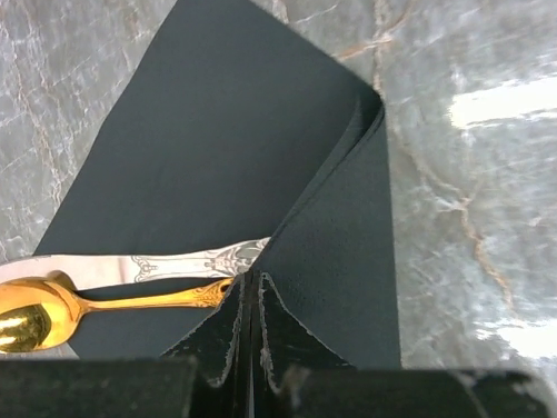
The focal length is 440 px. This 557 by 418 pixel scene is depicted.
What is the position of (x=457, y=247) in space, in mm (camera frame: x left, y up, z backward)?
(-66, -14, -164)

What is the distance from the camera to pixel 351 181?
172mm

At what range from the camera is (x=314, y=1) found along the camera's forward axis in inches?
7.09

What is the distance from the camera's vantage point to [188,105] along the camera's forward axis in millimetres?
202

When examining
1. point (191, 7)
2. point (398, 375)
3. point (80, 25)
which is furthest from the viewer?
point (80, 25)

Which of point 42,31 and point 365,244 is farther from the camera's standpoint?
point 42,31

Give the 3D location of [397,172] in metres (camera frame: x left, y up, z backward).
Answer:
(-0.045, 0.014, -0.170)

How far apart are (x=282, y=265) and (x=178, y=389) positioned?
0.485 ft

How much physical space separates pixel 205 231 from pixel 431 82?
11.3 cm

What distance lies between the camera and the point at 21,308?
0.214 m

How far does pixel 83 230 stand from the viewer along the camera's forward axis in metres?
0.227

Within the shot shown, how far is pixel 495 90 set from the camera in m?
0.158

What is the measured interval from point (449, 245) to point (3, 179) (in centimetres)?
24.3

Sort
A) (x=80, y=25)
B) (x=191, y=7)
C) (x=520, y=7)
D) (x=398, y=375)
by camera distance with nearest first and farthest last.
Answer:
(x=398, y=375) → (x=520, y=7) → (x=191, y=7) → (x=80, y=25)

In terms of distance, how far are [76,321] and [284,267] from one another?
0.414ft

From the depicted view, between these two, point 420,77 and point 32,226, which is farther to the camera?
point 32,226

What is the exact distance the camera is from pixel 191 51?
200mm

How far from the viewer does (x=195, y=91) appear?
7.87 inches

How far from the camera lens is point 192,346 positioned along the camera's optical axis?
85 millimetres

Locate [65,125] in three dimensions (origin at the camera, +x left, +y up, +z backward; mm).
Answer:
(115, 45, -230)

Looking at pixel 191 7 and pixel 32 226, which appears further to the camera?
pixel 32 226

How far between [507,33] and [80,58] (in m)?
0.195

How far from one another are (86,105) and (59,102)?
0.76 inches
